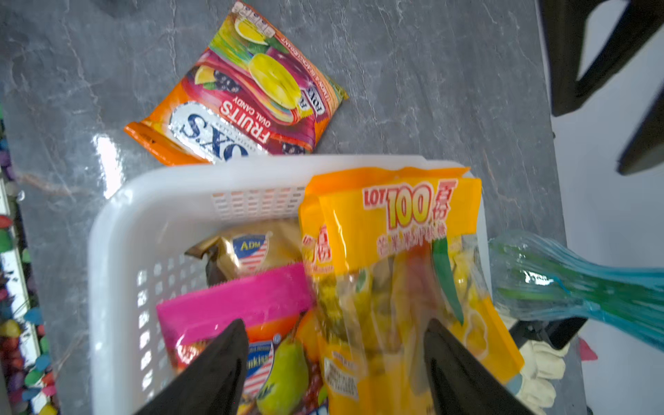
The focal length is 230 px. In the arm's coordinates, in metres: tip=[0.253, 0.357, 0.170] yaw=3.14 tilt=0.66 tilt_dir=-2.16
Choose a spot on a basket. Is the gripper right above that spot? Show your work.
Basket: at (178, 203)
Going straight down, the gripper lands at: (290, 285)
Gap right in the picture ≈ -0.067 m
Gap up in the picture ≈ 0.051 m
Picture right, in the arm's axes = (cos(yaw), sin(yaw)) = (cos(3.14), sin(3.14)) = (-1.000, 0.002)
Picture up, in the arm's axes = (-sin(yaw), cos(yaw)) = (-0.002, -1.000)
Move = gap right × picture right + gap up × picture up = -0.067 × (-1.000, 0.002) + 0.051 × (-0.002, -1.000) = (0.067, -0.051) m
New position = tip + move = (0.253, 0.357) + (0.067, -0.051) = (0.320, 0.306) m
Length of the move = √(0.067² + (-0.051)²) = 0.084 m
Lined up (within 0.02 m)? 0.084 ≥ 0.02, so no
